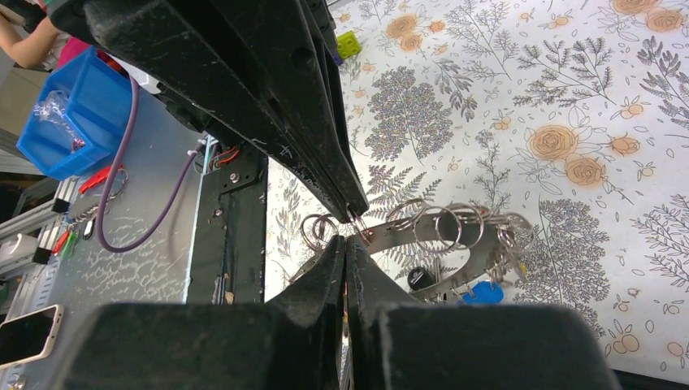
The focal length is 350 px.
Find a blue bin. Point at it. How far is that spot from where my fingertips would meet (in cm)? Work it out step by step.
Where the fingertips would meet: pixel (345, 242), depth ~ 14.9 cm
Blue bin: pixel (97, 88), depth ~ 70.8 cm
Forward = object depth - fingertip depth = 70.8 - 14.9 = 55.9 cm
Right of the fingertips ~ -51.1 cm
Down from the fingertips ~ -24.3 cm
Total distance = sqrt(forward**2 + right**2 + down**2) = sqrt(55.9**2 + (-51.1)**2 + (-24.3)**2) = 79.5 cm
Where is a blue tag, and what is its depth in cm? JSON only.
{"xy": [489, 294], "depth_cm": 29.7}
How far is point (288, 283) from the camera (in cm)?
39.9
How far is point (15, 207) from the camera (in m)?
2.24
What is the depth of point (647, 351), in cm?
24.3
